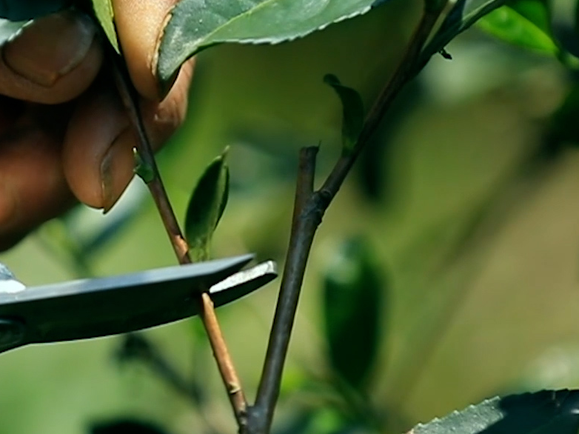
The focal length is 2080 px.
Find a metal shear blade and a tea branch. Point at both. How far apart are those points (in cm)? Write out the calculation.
Metal shear blade: pixel (50, 313), depth ≈ 32.4 cm
Tea branch: pixel (178, 242), depth ≈ 32.8 cm
Offset across the image ≈ 2.3 cm
Depth offset = 32.8 - 32.4 = 0.4 cm
Distance = √(offset across the image² + depth offset²) = √(2.3² + 0.4²) = 2.3 cm
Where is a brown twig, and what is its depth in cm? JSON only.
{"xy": [290, 295], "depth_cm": 30.8}
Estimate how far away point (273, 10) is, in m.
0.311
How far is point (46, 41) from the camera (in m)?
0.353
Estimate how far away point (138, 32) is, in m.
0.337
